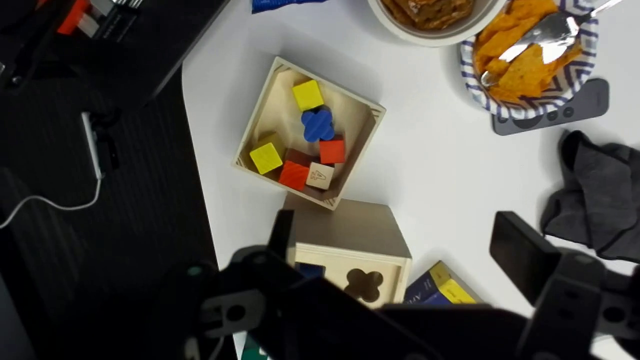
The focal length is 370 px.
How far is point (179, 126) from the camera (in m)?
1.244
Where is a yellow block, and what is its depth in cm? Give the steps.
Pixel: (307, 95)
Endpoints: (303, 83), (312, 108)
Span in the image = √((312 − 303)² + (108 − 83)²) = 27 px
Actual span ≈ 3.0 cm
Distance from the camera = focal length × actual span ÷ span in the image = 370 × 3.0 ÷ 27 = 41.1 cm
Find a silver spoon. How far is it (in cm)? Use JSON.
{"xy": [552, 34], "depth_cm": 40.7}
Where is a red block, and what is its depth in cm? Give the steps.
Pixel: (332, 148)
Endpoints: (319, 150), (344, 148)
Span in the image = √((344 − 319)² + (150 − 148)²) = 25 px
Actual span ≈ 3.0 cm
Distance from the camera = focal length × actual span ÷ span in the image = 370 × 3.0 ÷ 25 = 44.4 cm
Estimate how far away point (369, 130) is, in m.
0.410
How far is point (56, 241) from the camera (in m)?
1.393
